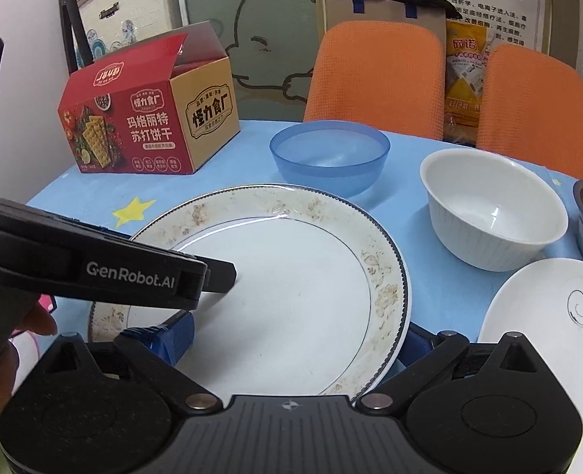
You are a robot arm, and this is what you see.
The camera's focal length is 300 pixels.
I want the one farther from the camera, the point at (148, 300) or the white bowl at (497, 212). Use a full sentence.
Ranking the point at (148, 300) and the white bowl at (497, 212) by depth, the farther comes out as the white bowl at (497, 212).
In terms of depth, which comes first from the camera: the point at (305, 75) or the point at (370, 173)? Use a full sentence.
Between the point at (305, 75) and the point at (370, 173), the one more in the foreground is the point at (370, 173).
Depth estimate for the point at (353, 187), please. Use inches. Roughly is fine. Use a full sentence.
Relative to the camera, the point at (353, 187) sits at a depth of 9 inches.
So which is further, the point at (368, 156) or the point at (235, 264)? Use a full sentence.
Seen from the camera, of the point at (368, 156) and the point at (235, 264) the further one is the point at (368, 156).
Estimate the camera's range to the point at (505, 214). Use inches. Roughly is fine. Use a full sentence.
The range from the camera to the point at (505, 214) is 8 inches.
If you stretched a string from the point at (505, 214) straight to the point at (235, 264), how long would it be, in inches? Roughly is fine. Use a full sentence.
A straight line from the point at (505, 214) to the point at (235, 264) would be 8 inches long.
So how far is the point at (370, 173) from the white bowl at (497, 212), in inches? Roughly is fine. Use a full sentence.
A straight line from the point at (370, 173) to the white bowl at (497, 212) would be 4 inches long.
